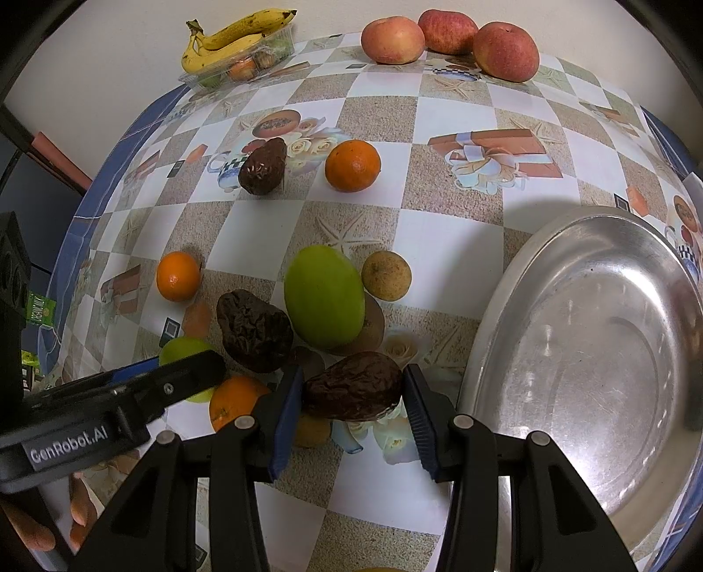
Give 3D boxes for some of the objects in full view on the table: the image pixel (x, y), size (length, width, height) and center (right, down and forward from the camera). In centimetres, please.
green fruit: [324, 295]; [4.5, 3.5, 3.6]; [-1.1, 0.8, 13.3] cm
small brown round fruit: [385, 275]; [2.4, 2.2, 2.1]; [1.8, -0.3, 13.8] cm
small brown round fruit: [353, 165]; [3.4, 2.8, 2.8]; [0.2, -7.3, 16.2] cm

